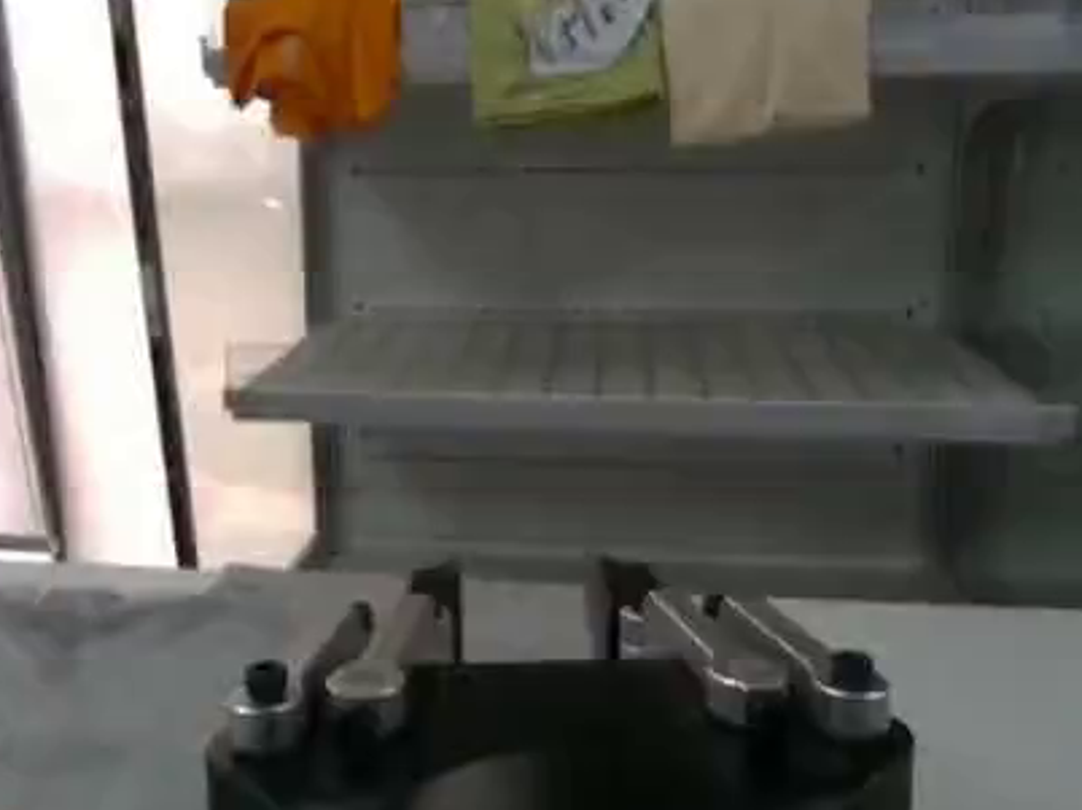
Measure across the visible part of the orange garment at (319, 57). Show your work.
True size: about 17.9 cm
Edges: (227, 57), (399, 57)
Apparent size = 399 - 227 = 172 px
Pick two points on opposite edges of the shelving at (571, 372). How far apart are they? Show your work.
True size: about 85.7 cm
Edges: (271, 366), (1011, 381)
Apparent size = sqrt((1011 - 271)^2 + (381 - 366)^2) = 740 px
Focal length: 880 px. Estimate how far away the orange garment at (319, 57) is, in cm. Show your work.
Depth = focal length * true size / apparent size = 880 * 17.9 / 172 = 91.6 cm
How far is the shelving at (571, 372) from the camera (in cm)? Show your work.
Depth = focal length * true size / apparent size = 880 * 85.7 / 740 = 101.9 cm
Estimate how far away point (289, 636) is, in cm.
38.6
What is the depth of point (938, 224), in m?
1.206
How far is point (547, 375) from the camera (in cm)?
101.2
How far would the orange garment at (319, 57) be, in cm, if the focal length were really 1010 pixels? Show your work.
Depth = focal length * true size / apparent size = 1010 * 17.9 / 172 = 105.1 cm
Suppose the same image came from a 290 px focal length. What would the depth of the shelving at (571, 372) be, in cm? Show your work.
Depth = focal length * true size / apparent size = 290 * 85.7 / 740 = 33.6 cm
